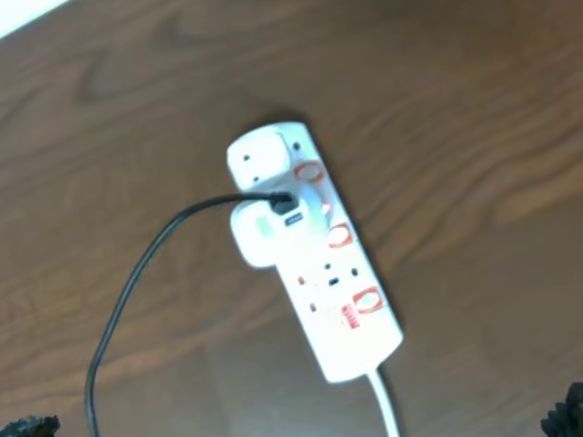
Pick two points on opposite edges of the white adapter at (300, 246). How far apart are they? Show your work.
Real size ~ 20.7 cm
Endpoints: (249, 134), (360, 375)
Size in pixels = sqrt((360 - 249)**2 + (375 - 134)**2) = 265 px
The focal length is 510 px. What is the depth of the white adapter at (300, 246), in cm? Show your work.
Depth = focal length * real size / size in pixels = 510 * 20.7 / 265 = 39.8 cm
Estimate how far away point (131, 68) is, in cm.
45.9
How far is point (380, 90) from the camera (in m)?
0.42
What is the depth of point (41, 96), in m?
0.47
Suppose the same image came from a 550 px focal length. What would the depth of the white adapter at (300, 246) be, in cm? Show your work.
Depth = focal length * real size / size in pixels = 550 * 20.7 / 265 = 43.0 cm
